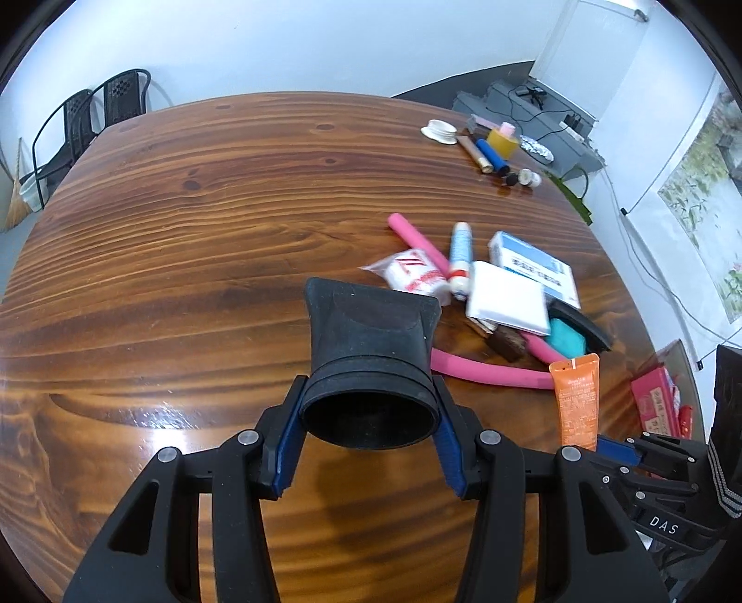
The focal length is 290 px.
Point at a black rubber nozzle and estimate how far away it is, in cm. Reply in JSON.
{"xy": [377, 356], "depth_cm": 9.1}
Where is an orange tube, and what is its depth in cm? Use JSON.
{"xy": [575, 377], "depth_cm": 14.6}
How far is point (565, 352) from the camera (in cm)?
22.4
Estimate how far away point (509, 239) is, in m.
0.275
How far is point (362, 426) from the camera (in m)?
0.111
